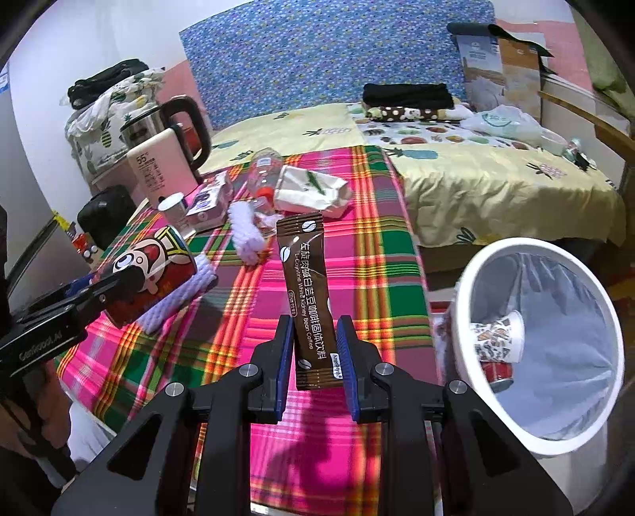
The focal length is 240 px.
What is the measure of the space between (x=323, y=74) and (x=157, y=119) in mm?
1104

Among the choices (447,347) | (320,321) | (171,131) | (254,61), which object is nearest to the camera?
(320,321)

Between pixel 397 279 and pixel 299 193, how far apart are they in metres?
0.155

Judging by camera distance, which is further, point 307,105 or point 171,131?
point 307,105

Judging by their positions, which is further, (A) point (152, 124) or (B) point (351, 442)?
(A) point (152, 124)

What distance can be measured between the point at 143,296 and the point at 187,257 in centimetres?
4.6

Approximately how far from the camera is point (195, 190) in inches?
19.04

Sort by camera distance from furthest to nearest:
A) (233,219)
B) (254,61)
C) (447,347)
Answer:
(254,61) > (233,219) > (447,347)

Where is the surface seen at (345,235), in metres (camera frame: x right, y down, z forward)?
(0.040, -0.031, 0.274)

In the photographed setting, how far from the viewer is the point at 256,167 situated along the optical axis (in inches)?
13.39

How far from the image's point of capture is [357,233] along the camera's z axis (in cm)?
27.4

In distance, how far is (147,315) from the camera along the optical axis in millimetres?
216

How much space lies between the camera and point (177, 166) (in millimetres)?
434

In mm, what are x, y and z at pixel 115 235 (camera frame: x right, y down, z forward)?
(-878, -124, 838)

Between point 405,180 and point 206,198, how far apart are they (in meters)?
0.424

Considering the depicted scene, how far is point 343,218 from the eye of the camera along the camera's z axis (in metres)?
0.298

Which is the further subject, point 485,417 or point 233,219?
point 233,219

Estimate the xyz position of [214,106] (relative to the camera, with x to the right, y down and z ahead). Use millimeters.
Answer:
(-612, -998, 1232)

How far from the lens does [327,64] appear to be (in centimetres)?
102.0

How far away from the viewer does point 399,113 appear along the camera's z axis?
86.0cm

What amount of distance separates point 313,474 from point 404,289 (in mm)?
168

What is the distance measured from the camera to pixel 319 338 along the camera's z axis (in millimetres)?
115

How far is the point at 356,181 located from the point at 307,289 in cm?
28.6
